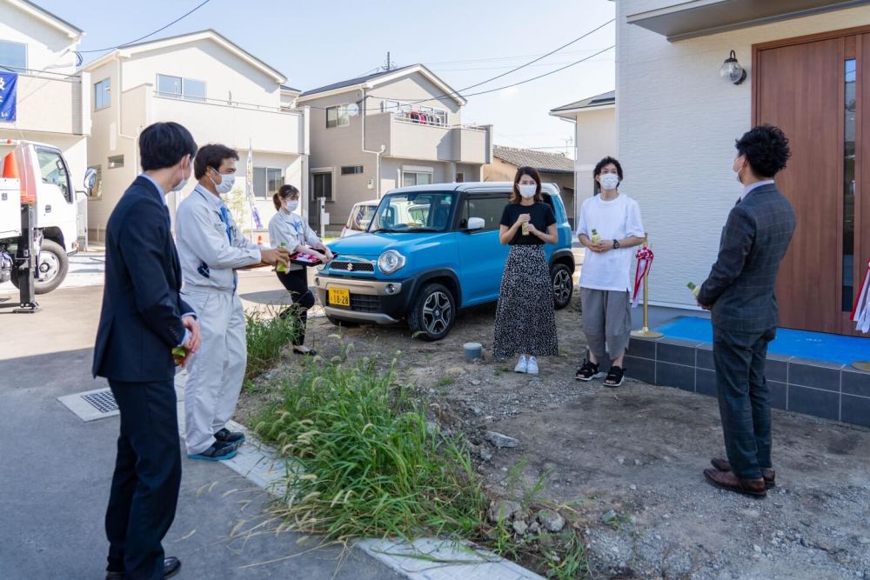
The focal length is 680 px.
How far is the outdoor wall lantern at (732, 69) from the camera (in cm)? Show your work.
Edges: (725, 59), (740, 84)
True size: about 28.4 cm
Size in pixels = sqrt((740 - 725)^2 + (84 - 59)^2) = 29 px
Distance = focal length * true size / size in pixels = 680 * 28.4 / 29 = 665.9 cm
